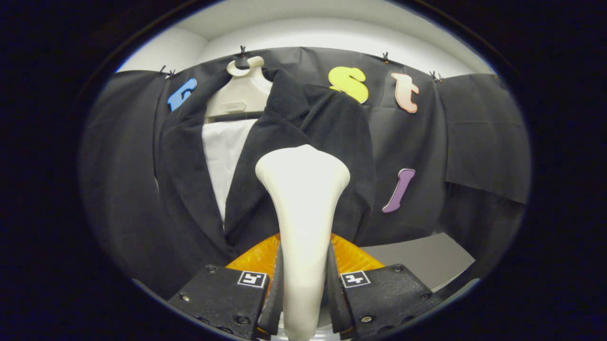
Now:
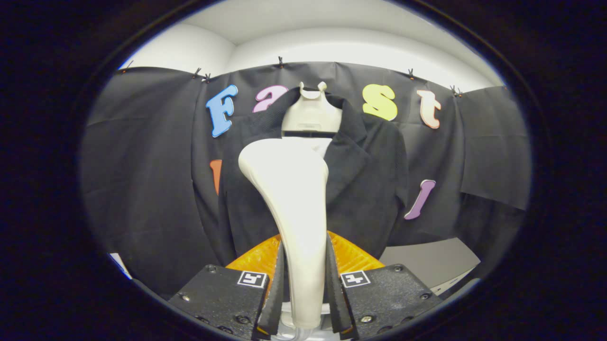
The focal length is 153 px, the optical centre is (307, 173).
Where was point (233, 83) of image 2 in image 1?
[194, 76]
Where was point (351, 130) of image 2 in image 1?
[282, 104]
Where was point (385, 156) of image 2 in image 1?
[335, 137]
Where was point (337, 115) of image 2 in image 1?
[268, 90]
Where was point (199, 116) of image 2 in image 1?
[161, 113]
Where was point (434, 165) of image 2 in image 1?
[413, 152]
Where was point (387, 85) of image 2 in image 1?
[357, 67]
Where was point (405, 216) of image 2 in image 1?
[383, 209]
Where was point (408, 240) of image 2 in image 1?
[388, 234]
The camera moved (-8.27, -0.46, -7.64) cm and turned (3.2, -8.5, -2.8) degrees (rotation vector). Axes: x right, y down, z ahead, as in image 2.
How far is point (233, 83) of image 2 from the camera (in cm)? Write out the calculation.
Same point in image 1: (194, 76)
Lens distortion: too large to triangulate
Estimated depth ~ 70.2 cm
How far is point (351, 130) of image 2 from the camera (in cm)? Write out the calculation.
Same point in image 1: (282, 104)
Lens distortion: too large to triangulate
Estimated depth ~ 27.1 cm
